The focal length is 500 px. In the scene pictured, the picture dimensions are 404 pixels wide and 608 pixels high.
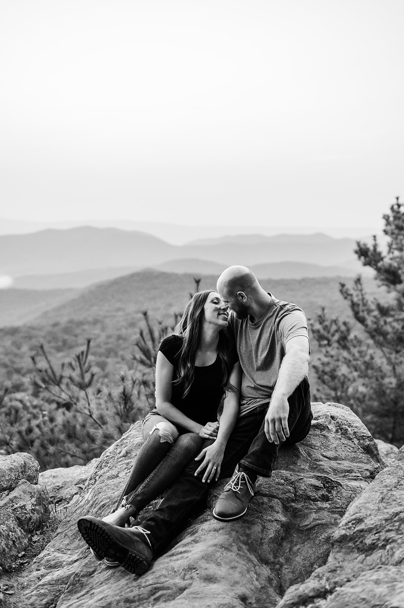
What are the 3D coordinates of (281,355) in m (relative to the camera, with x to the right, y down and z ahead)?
(0.48, 0.31, 2.99)

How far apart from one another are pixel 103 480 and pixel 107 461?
0.98ft

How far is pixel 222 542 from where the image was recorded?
246 centimetres

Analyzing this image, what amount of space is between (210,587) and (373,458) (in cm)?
180

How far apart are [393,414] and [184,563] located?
7.23m

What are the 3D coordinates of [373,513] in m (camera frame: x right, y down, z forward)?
(0.78, 0.95, 2.23)

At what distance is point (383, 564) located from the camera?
196cm

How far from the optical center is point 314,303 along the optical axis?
106 feet

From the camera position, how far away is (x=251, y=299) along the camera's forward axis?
9.99ft

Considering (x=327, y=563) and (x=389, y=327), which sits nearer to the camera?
(x=327, y=563)

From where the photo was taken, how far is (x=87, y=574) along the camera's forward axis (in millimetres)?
2660

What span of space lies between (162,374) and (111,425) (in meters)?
3.42

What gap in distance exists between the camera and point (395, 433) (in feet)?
28.3

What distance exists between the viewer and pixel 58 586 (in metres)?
2.72

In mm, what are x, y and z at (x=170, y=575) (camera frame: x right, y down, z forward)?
(-150, 1274, 2328)

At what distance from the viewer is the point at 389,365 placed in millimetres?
9445

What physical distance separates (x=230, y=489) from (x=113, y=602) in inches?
29.9

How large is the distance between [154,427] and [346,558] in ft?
4.22

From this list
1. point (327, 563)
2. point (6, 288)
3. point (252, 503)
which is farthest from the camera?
point (6, 288)

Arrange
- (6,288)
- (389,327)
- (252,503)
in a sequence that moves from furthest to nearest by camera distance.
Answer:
(6,288), (389,327), (252,503)

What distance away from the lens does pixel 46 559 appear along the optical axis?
9.96 ft

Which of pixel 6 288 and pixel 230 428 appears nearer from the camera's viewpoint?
pixel 230 428

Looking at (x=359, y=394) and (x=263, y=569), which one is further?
(x=359, y=394)
